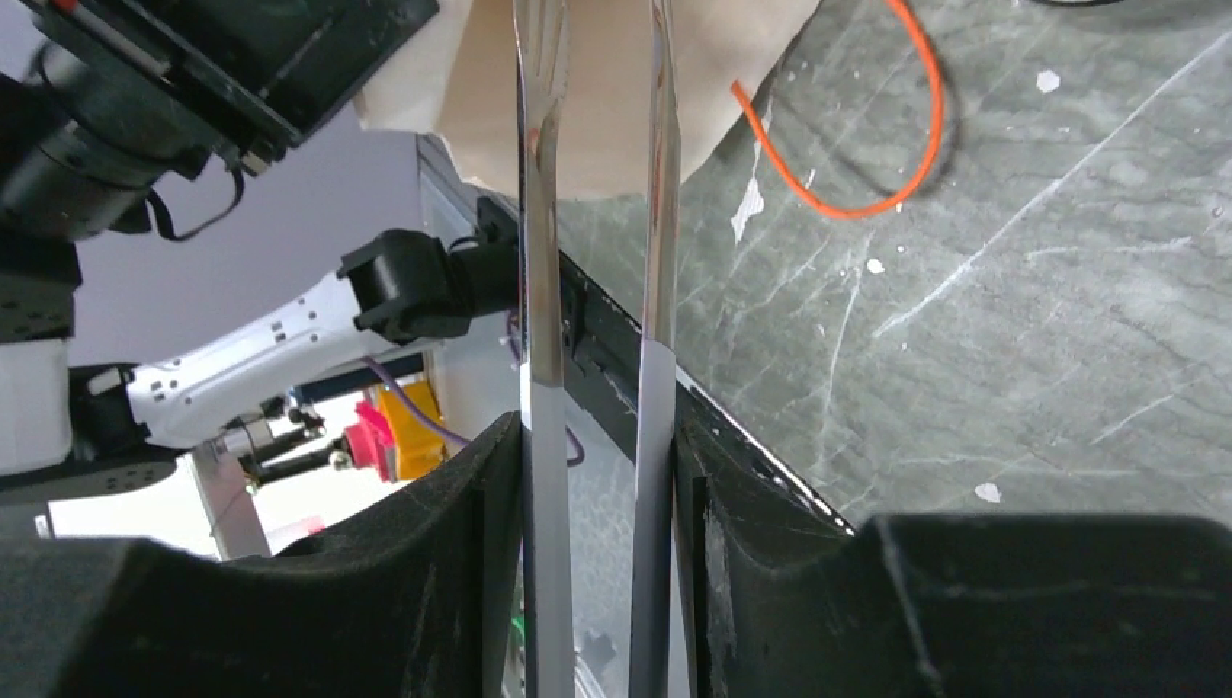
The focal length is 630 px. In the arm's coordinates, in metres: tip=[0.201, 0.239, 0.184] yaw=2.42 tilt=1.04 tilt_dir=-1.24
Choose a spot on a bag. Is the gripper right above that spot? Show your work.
Bag: at (442, 90)
Going straight down, the gripper lands at: (999, 288)
Offset right in the image ≈ -0.192 m
Offset up in the image ≈ 0.067 m
Image right, in the arm's axes = (cos(yaw), sin(yaw)) = (cos(2.42), sin(2.42)) = (-0.751, 0.661)
Image up, in the arm's axes = (-sin(yaw), cos(yaw)) = (-0.661, -0.751)
Move = offset right × image right + offset up × image up = -0.192 × (-0.751, 0.661) + 0.067 × (-0.661, -0.751) = (0.100, -0.177) m
Target = tip + move = (0.201, 0.239) + (0.100, -0.177) = (0.301, 0.062) m
Distance to move = √(0.100² + (-0.177)²) = 0.203 m
Lined up (within 0.02 m)? 0.203 ≥ 0.02, so no
